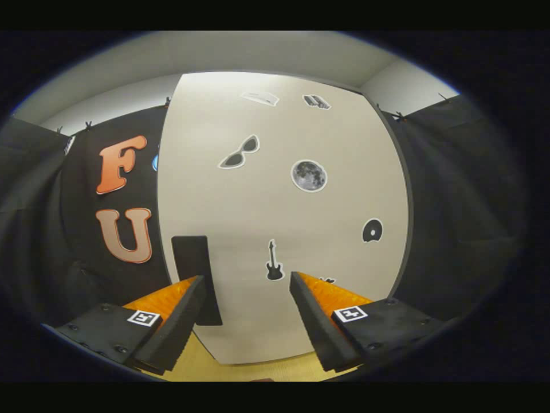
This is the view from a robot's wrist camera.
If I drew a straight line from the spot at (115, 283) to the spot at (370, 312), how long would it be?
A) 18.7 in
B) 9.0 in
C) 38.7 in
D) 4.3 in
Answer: C) 38.7 in
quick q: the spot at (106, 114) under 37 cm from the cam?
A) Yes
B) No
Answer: B) No
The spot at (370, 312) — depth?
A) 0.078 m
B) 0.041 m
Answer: A) 0.078 m
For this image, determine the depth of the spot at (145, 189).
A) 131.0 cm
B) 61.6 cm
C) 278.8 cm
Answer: B) 61.6 cm
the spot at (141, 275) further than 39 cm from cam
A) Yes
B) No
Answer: A) Yes
